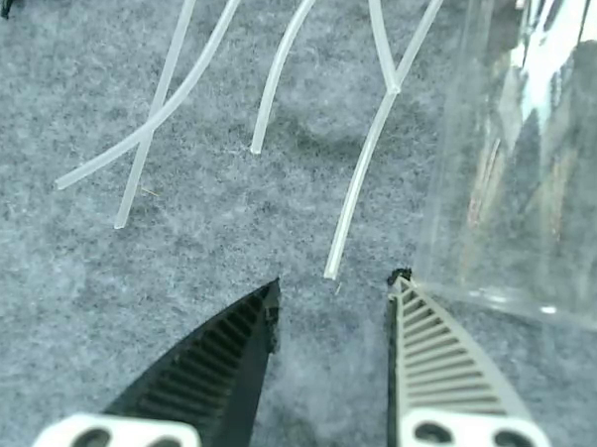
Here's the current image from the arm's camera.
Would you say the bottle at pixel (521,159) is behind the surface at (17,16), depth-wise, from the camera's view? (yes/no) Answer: no
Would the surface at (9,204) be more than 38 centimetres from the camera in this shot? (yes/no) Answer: no
